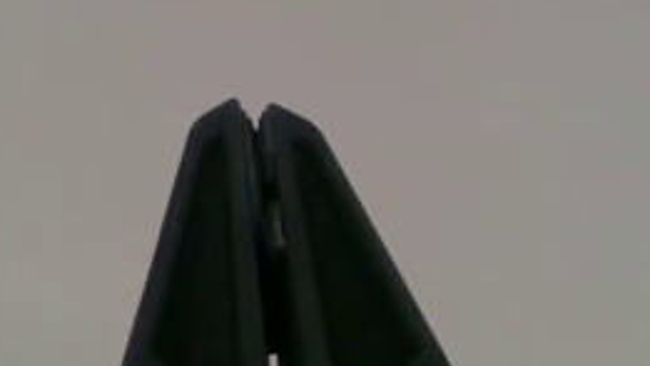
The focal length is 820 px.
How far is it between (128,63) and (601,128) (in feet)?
0.873

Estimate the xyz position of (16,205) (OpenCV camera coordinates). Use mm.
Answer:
(-152, 11, 383)

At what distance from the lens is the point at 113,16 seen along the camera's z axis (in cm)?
50.7

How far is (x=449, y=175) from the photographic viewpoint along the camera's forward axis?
426 mm

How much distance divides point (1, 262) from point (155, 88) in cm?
14.5

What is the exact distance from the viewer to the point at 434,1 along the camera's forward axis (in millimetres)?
543

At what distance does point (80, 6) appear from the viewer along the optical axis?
51.5 centimetres

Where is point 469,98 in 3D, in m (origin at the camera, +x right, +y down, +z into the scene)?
(0.078, -0.048, 0.473)

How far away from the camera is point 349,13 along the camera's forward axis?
52.7cm

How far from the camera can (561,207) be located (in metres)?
0.416

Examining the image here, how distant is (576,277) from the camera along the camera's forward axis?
0.385m

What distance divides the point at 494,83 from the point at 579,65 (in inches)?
2.19

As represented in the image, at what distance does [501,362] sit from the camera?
13.69 inches

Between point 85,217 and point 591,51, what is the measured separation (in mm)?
317

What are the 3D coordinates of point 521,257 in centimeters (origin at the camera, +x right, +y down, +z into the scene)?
(8.7, 3.3, 39.0)

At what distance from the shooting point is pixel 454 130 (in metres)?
0.450
